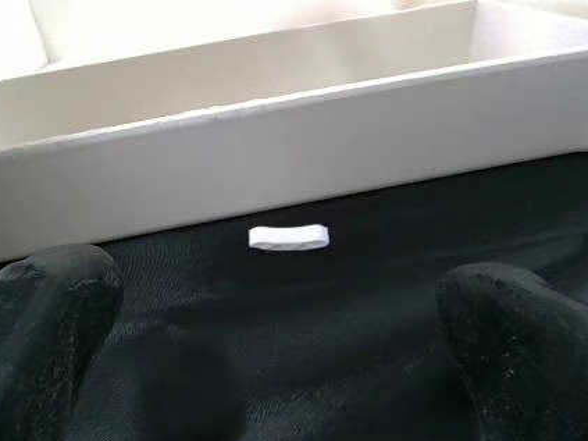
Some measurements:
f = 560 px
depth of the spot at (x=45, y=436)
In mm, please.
67 millimeters
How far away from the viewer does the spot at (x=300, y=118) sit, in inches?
5.8 inches
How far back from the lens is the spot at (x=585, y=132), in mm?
179 millimeters
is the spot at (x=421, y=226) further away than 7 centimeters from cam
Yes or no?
Yes
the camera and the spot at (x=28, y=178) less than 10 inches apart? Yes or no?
Yes
